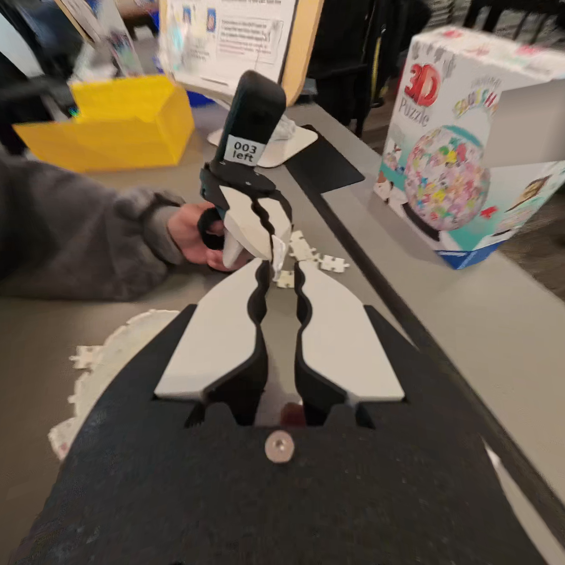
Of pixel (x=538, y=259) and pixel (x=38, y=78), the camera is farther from pixel (x=38, y=78).
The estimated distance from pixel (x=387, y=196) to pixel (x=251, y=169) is 23.5 cm.
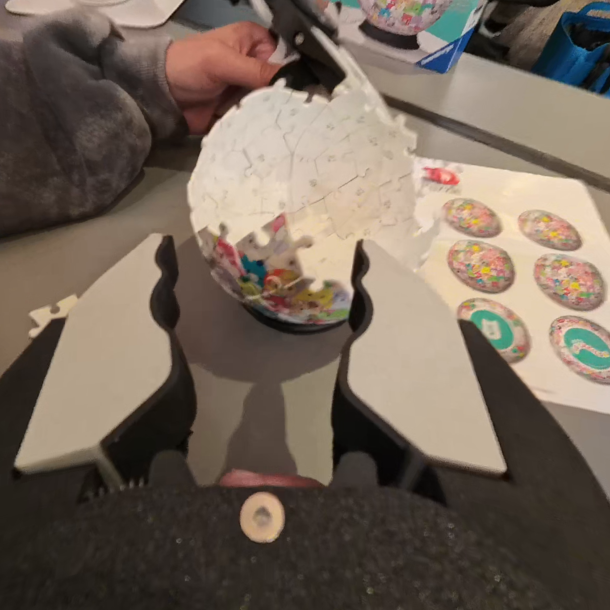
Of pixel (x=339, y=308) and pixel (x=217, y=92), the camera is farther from pixel (x=217, y=92).
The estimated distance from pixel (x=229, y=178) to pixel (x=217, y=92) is 11.7 cm.
